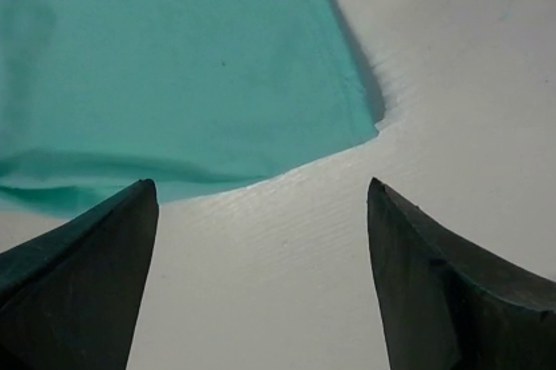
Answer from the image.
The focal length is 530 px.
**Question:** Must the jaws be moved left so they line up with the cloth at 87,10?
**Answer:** yes

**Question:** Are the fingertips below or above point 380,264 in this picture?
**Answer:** above

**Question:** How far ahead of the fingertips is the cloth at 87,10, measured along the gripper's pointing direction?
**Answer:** 15.4 cm

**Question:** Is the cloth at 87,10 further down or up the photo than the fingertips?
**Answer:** up

